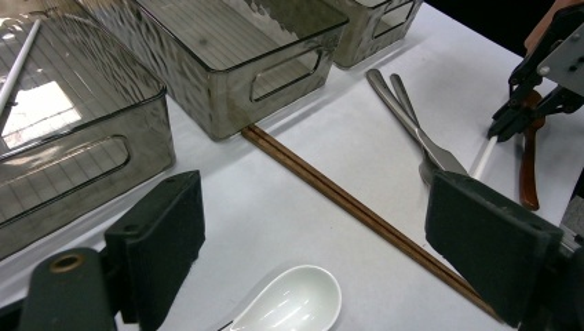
* **less depth (the white ceramic spoon at pixel (x=296, y=301) vs the spot at pixel (x=492, y=211)):** The spot at pixel (x=492, y=211)
* **less depth (the spot at pixel (x=77, y=204) vs the spot at pixel (x=361, y=31)):** The spot at pixel (x=77, y=204)
* **less depth (the spot at pixel (x=456, y=104) vs the spot at pixel (x=375, y=195)):** The spot at pixel (x=375, y=195)
